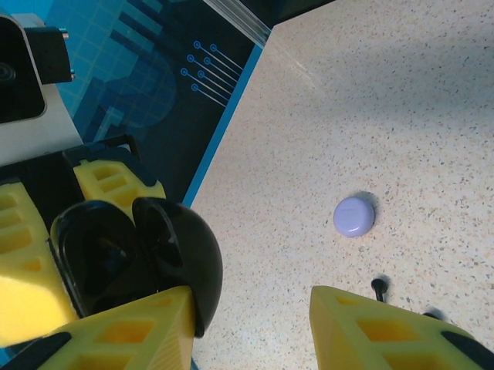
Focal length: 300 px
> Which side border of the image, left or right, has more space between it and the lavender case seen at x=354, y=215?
left
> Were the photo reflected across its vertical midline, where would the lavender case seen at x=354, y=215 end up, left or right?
left
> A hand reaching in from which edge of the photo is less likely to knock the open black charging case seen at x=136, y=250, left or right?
right
